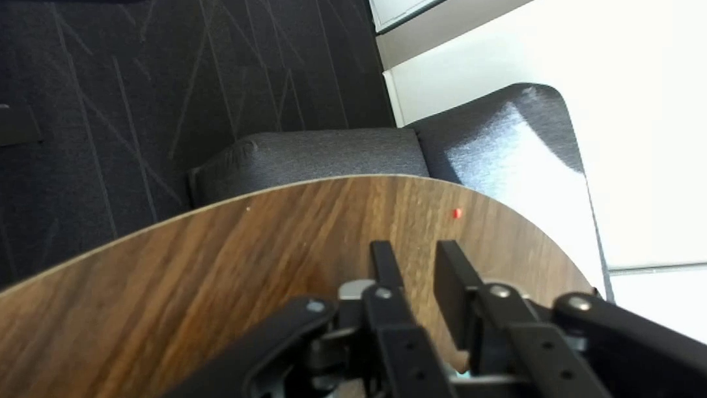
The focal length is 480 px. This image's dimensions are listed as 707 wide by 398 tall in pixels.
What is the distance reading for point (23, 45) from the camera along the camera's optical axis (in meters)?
1.015

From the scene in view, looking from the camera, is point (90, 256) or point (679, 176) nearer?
point (90, 256)

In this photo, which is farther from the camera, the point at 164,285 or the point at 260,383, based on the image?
the point at 164,285

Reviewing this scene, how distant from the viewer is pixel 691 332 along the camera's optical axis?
1.516 m

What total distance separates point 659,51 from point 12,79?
5.431 ft

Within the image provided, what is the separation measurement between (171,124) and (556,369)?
1.286m

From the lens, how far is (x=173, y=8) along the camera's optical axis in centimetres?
130.2

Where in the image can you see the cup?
(463, 372)

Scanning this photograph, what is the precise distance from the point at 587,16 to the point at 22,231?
5.318ft

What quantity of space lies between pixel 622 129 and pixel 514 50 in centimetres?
42.5

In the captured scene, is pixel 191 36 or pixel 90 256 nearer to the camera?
pixel 90 256

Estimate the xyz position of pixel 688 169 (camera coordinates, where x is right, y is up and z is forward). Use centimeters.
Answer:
(96.2, 8.3, 142.4)

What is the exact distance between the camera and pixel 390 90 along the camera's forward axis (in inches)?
77.23

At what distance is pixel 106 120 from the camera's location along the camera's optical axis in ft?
3.672

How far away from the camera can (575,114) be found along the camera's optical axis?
1564 millimetres

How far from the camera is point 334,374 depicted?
12.0 cm

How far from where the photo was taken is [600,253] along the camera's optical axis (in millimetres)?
1468

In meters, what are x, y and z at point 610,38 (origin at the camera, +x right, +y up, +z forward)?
(0.765, 0.477, 1.474)
